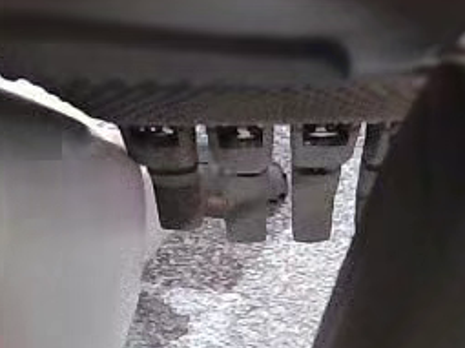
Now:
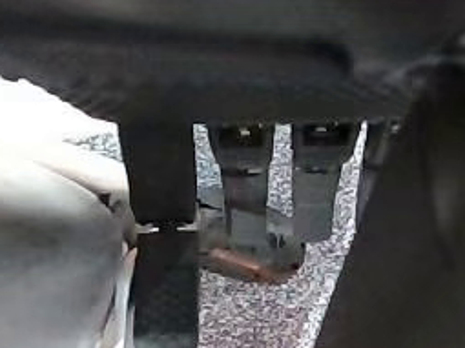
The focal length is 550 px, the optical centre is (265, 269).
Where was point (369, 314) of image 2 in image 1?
on the gripper
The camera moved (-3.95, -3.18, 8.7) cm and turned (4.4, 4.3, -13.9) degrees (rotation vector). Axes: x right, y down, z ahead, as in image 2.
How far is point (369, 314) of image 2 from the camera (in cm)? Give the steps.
Same point in image 1: it moves with the camera, so can't triangulate
Depth by eye ≈ 6.6 cm
